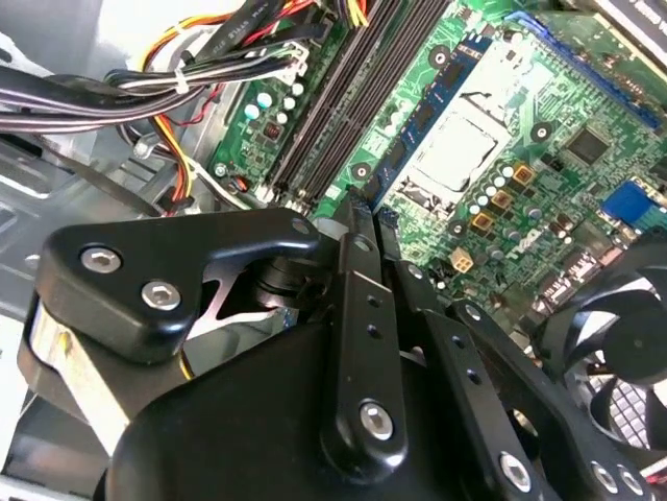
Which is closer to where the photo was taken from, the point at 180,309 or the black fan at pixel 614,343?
the point at 180,309
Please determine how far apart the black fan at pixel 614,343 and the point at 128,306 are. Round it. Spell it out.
twenty-two centimetres
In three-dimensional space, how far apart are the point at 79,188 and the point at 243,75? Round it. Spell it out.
eight centimetres
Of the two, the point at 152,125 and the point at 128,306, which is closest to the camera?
the point at 128,306
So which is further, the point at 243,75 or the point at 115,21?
the point at 115,21
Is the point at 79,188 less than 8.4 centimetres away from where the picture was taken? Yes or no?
no
